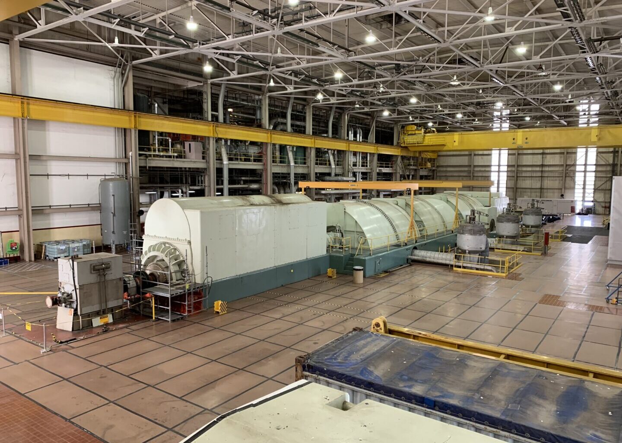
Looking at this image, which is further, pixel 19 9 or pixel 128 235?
pixel 128 235

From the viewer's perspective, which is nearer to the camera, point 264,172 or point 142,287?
point 142,287

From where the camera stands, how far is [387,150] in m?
40.2

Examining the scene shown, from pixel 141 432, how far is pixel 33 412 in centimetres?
202

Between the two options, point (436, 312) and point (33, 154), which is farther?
point (33, 154)

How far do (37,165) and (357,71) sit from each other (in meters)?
16.8

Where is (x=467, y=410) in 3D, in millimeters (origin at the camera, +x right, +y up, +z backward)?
(1449, -1748, -3930)

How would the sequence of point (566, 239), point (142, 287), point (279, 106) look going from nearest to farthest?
point (142, 287) < point (566, 239) < point (279, 106)

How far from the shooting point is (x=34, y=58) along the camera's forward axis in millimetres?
18609

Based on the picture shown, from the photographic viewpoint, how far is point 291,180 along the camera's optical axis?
3014cm

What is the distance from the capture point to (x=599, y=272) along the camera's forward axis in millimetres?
18141

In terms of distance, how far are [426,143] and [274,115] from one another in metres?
12.2

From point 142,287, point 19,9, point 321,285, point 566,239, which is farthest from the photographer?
point 566,239

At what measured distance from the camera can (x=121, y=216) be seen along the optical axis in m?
20.6

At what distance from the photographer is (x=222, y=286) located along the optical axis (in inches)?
501

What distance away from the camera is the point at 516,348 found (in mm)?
9719

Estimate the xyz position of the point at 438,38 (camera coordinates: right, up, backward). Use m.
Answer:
(5.09, 7.31, -16.98)

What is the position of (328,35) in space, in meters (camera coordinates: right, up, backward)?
(0.90, 9.36, -21.39)

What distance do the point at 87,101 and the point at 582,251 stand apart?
26868 millimetres

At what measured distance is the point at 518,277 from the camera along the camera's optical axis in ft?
56.4

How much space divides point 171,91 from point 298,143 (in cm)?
905

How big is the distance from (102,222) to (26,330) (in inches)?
431

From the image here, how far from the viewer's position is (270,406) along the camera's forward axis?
3.00m
